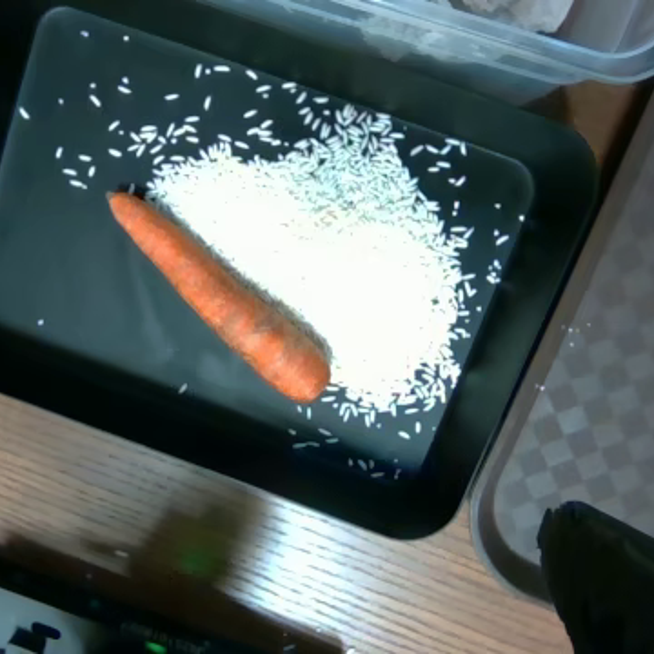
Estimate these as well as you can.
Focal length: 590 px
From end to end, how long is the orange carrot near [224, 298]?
13.5 centimetres
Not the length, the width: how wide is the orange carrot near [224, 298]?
2.4 centimetres
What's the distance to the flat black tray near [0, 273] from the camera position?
30.0 centimetres
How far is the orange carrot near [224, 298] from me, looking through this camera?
27.1 centimetres
